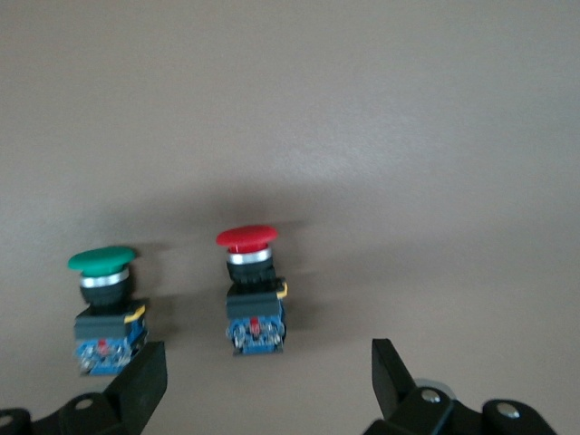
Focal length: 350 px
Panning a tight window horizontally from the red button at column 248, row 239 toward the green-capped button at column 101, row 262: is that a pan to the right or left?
left

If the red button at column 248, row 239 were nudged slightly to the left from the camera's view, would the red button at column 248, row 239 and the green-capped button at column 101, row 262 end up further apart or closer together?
closer together

